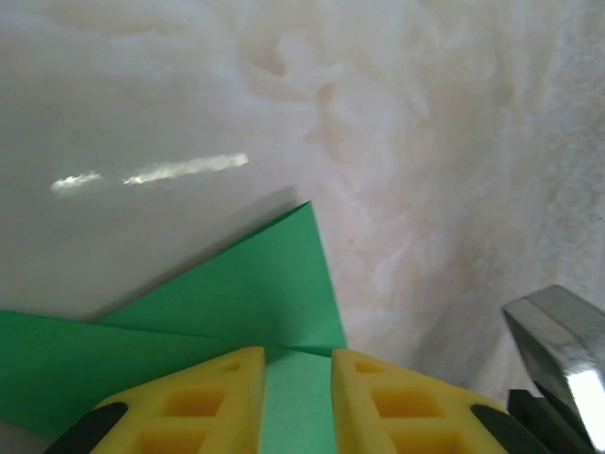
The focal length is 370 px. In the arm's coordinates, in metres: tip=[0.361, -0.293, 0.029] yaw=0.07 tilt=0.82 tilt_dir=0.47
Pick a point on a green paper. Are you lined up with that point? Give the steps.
Green paper: pixel (263, 293)
Spot straight below the gripper: (274, 352)
Offset right in the image ≈ -0.004 m
Offset up in the image ≈ 0.017 m
Image right, in the arm's axes = (cos(yaw), sin(yaw)) = (cos(0.07), sin(0.07)) = (0.998, 0.070)
Image up, in the arm's axes = (-sin(yaw), cos(yaw)) = (-0.070, 0.998)
Move = offset right * image right + offset up * image up = -0.004 * (0.998, 0.070) + 0.017 * (-0.070, 0.998) = (-0.005, 0.017) m
Target = tip + move = (0.361, -0.293) + (-0.005, 0.017) = (0.356, -0.276) m
Length of the move = sqrt((-0.005)^2 + 0.017^2) = 0.018 m
Lined up (within 0.02 m)? 0.018 < 0.02, so yes
